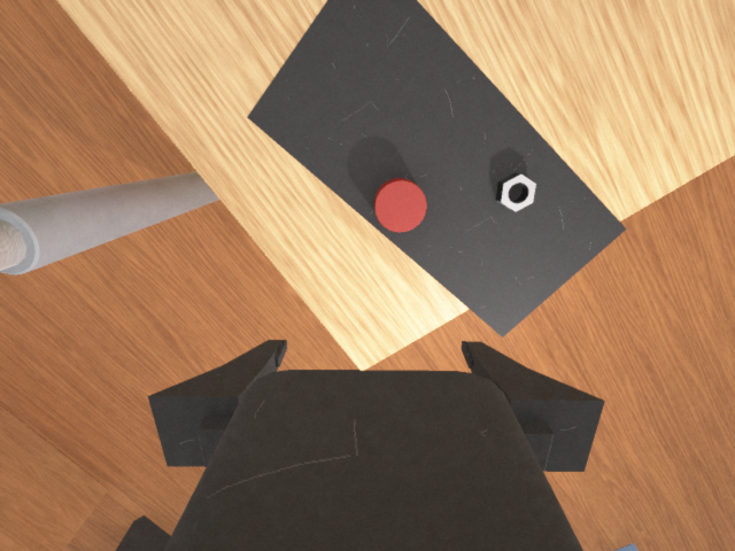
<question>From this vantage point, how far off is the cylinder at pixel column 400, row 204? Report lengths in mm. Leave out the unit.</question>
<answer>422</answer>
<question>Compare point column 113, row 525 with the nut at pixel column 523, row 198: which one is closer to the camera?</question>
<answer>nut at pixel column 523, row 198</answer>
<question>Roughly how far is point column 101, row 490 from the nut at pixel column 523, row 198 in the actual scene? Report lengths in mm. Leave out the unit.</question>
<answer>1977</answer>
<question>How far off is the cylinder at pixel column 400, row 204 from point column 113, row 525? Report lengths in mm. Leave out the unit.</question>
<answer>2083</answer>
